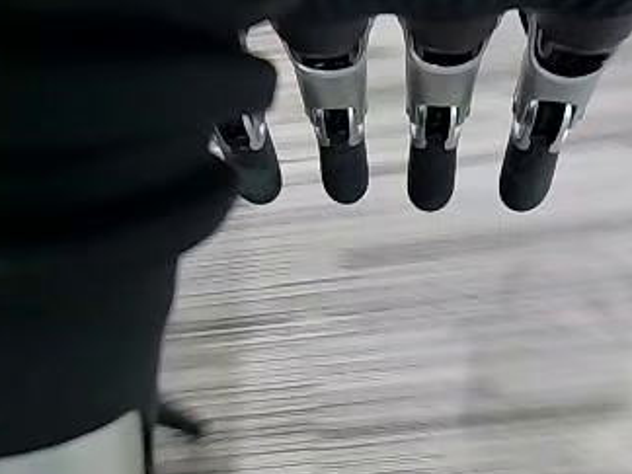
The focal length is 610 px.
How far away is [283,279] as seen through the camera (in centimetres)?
73.6

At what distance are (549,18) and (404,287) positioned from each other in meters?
0.608

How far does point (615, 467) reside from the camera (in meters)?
0.547

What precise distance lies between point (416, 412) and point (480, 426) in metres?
0.068

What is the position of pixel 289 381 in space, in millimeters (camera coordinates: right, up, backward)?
(-30, -159, -672)

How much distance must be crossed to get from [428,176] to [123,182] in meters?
0.124

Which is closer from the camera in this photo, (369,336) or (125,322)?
(125,322)

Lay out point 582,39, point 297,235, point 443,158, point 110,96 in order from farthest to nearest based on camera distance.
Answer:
point 297,235, point 443,158, point 582,39, point 110,96

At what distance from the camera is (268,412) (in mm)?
660

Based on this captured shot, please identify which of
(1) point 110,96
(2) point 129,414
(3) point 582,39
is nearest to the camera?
(1) point 110,96

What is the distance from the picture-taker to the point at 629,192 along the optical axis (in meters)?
0.688

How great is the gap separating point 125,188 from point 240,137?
8.5 cm

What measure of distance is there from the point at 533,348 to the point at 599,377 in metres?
0.073

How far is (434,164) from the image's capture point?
0.176 m

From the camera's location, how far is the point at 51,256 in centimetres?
6.4

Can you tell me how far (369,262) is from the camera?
720 millimetres

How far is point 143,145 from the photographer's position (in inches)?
2.63

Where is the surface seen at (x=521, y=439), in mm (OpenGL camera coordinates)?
(206, -202, -579)

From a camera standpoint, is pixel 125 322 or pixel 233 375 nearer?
pixel 125 322

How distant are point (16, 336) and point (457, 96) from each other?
0.382 ft

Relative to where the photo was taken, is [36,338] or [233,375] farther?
[233,375]

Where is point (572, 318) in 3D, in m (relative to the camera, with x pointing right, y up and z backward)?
(0.274, -0.085, -0.629)

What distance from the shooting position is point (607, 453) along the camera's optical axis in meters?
0.554
